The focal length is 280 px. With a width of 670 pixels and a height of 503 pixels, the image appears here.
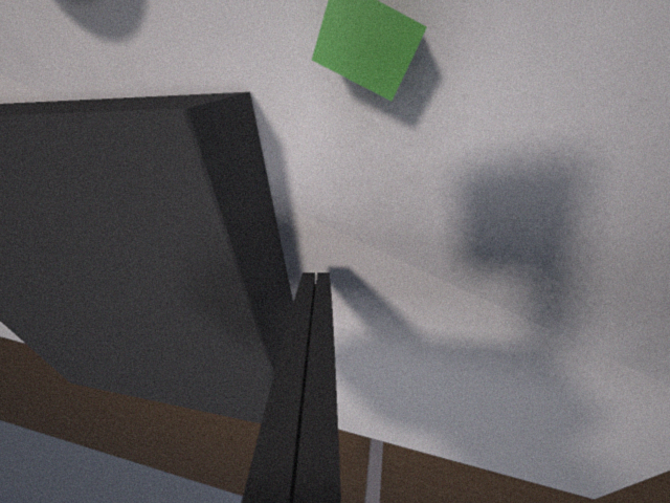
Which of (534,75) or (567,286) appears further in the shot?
(567,286)

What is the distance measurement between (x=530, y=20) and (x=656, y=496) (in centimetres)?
238.6

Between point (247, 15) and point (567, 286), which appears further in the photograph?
point (567, 286)

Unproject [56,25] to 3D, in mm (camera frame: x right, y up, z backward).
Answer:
(-106, 86, -105)

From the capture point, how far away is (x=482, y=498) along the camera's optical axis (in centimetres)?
184.7

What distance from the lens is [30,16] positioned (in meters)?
0.105

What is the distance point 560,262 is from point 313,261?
112 millimetres

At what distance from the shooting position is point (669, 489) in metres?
1.313

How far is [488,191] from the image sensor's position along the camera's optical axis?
10.7cm

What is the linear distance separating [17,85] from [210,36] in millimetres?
102

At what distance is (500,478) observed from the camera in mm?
1614

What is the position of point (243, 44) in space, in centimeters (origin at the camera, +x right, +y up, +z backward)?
(-3.2, 7.2, -9.6)

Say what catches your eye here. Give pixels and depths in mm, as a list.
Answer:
- block (367,43): 68 mm
- box (144,247): 108 mm

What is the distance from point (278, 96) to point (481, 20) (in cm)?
6.8

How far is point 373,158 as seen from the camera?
109 millimetres

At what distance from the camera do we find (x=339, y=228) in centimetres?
13.1

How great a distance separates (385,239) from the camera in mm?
130
